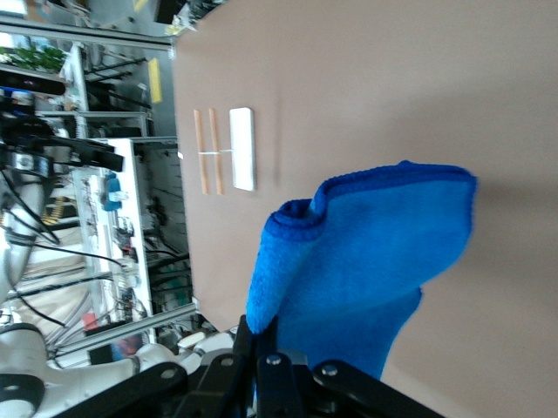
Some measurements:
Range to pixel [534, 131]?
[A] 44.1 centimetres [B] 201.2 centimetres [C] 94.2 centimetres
A
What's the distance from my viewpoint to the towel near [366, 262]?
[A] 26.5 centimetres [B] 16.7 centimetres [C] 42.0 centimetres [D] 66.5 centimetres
B
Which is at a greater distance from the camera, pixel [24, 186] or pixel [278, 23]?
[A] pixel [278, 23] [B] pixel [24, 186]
A
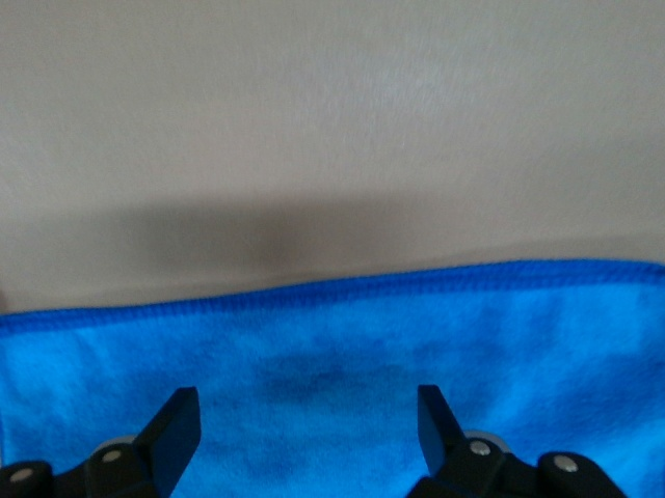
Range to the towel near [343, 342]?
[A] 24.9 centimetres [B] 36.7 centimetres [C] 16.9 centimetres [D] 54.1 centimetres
C
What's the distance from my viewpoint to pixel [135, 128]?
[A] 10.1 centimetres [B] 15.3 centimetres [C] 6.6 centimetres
B
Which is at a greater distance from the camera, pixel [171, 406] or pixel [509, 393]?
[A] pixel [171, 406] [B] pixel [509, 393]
B
